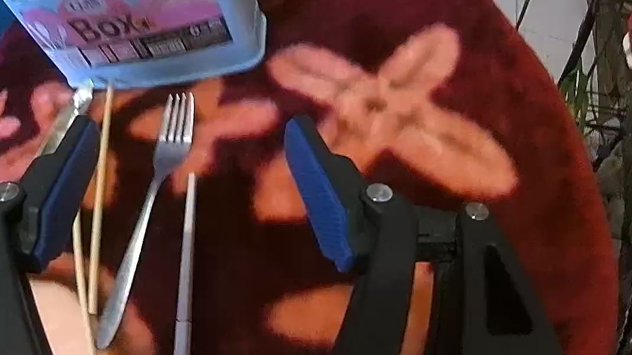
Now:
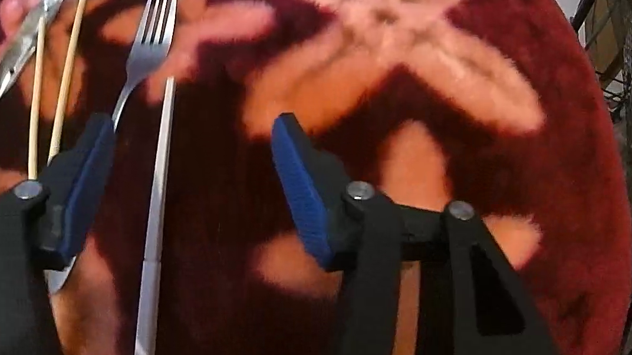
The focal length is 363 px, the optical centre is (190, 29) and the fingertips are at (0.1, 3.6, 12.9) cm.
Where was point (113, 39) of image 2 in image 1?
[140, 137]
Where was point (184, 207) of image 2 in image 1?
[208, 281]
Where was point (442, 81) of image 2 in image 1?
[423, 160]
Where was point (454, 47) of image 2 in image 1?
[436, 126]
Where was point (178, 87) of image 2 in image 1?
[198, 180]
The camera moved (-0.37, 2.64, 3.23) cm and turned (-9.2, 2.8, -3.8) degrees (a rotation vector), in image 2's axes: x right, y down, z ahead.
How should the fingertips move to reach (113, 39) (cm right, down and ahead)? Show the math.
In image 1: (140, 137)
Lens distortion: too large to triangulate
Depth: about 21.7 cm
Right of the camera = (x - centre x) * depth / focal length = (113 - 190) * 21.7 / 363 = -4.6 cm
Down from the camera = (y - centre y) * depth / focal length = (39 - 29) * 21.7 / 363 = 0.6 cm
From the fingertips = (right, down, depth) - fingertips = (-4.6, 0.6, 21.7) - (0.1, 3.6, 12.9) = (-4.7, -3.0, 8.8) cm
Would closing now pinch that exact spot? no
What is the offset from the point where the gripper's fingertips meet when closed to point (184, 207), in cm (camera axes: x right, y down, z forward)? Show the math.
In image 1: (208, 281)
Lens distortion: too large to triangulate
Depth: about 13.4 cm
Right of the camera: about -0.3 cm
Down from the camera: about 7.2 cm
From the fingertips = (right, down, depth) - fingertips = (-0.3, 7.2, 13.4) - (0.1, 3.6, 12.9) = (-0.4, 3.6, 0.5) cm
Would closing now pinch that exact spot? no
